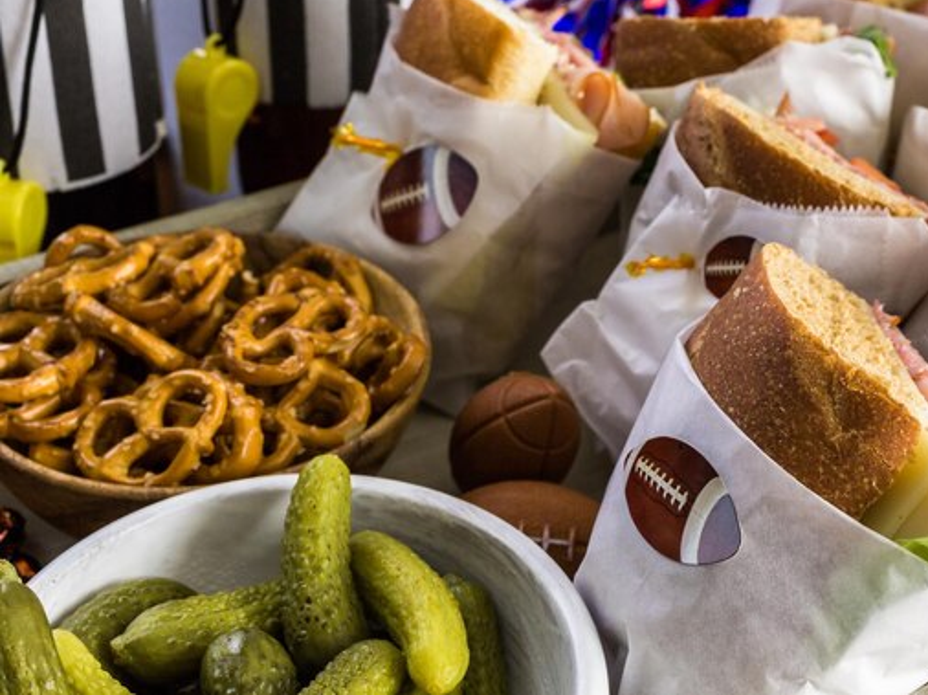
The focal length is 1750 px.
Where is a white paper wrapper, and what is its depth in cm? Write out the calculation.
Pixel: (679, 297)
Endpoints: (543, 353), (921, 220)
Apparent size = √((921 - 543)² + (353 - 220)²) = 401 px
True size ≈ 12.9 cm
Depth = focal length × true size / apparent size = 1750 × 12.9 / 401 = 56.3 cm
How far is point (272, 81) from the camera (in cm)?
68.2
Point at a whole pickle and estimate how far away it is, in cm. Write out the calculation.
Pixel: (320, 567)
Endpoints: (318, 670), (320, 457)
Apparent size = √((320 - 318)² + (670 - 457)²) = 213 px
True size ≈ 5.4 cm
Depth = focal length × true size / apparent size = 1750 × 5.4 / 213 = 44.4 cm
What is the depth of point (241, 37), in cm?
67.8
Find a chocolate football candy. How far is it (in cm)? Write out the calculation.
Pixel: (543, 516)
Endpoints: (477, 488), (589, 540)
Apparent size = √((589 - 477)² + (540 - 488)²) = 123 px
True size ≈ 3.7 cm
Depth = focal length × true size / apparent size = 1750 × 3.7 / 123 = 52.6 cm
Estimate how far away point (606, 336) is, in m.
0.581
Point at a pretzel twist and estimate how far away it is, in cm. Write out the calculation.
Pixel: (154, 431)
Endpoints: (77, 466), (228, 397)
Apparent size = √((228 - 77)² + (466 - 397)²) = 166 px
True size ≈ 4.9 cm
Depth = focal length × true size / apparent size = 1750 × 4.9 / 166 = 51.7 cm
